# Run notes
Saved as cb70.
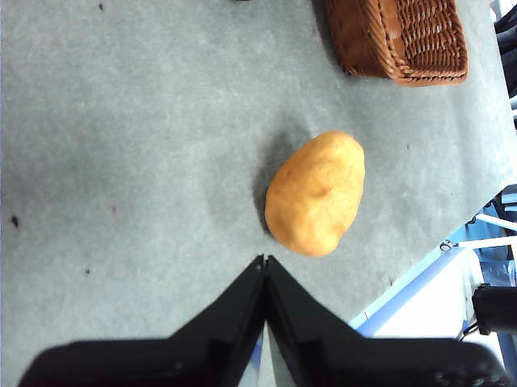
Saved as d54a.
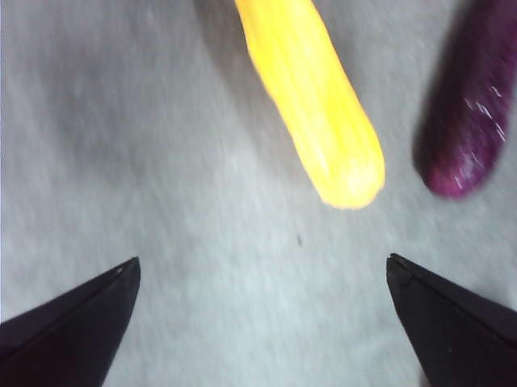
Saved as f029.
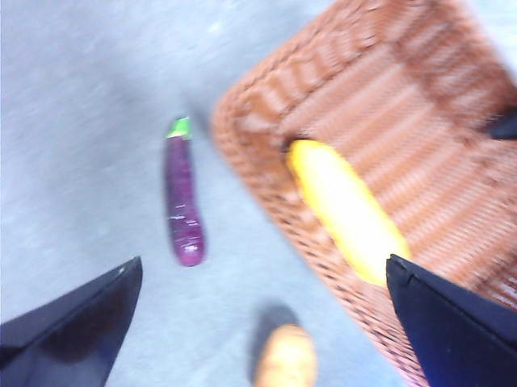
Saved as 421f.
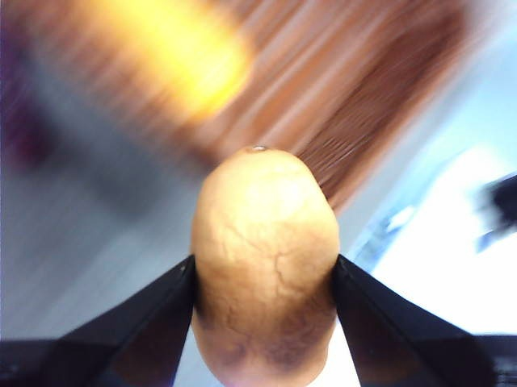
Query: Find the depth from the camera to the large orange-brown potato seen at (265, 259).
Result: Approx. 10.8 cm
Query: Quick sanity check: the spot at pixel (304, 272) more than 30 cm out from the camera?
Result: Nope
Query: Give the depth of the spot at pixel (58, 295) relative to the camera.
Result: Approx. 29.9 cm
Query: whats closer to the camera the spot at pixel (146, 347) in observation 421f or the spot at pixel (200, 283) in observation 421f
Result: The spot at pixel (146, 347) in observation 421f
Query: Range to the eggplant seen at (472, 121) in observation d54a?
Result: Approx. 21.0 cm
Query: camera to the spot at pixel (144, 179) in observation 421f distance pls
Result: Approx. 34.6 cm
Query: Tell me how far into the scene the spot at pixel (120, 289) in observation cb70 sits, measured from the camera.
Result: Approx. 18.8 cm
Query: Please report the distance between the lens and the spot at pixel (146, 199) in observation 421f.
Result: Approx. 34.2 cm
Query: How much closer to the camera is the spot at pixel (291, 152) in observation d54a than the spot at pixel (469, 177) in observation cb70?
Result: 33.0 cm
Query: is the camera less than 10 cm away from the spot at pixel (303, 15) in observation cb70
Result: Nope
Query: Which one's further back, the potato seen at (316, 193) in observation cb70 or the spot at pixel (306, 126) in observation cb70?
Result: The spot at pixel (306, 126) in observation cb70
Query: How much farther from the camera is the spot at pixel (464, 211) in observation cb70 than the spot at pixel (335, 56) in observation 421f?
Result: 19.0 cm
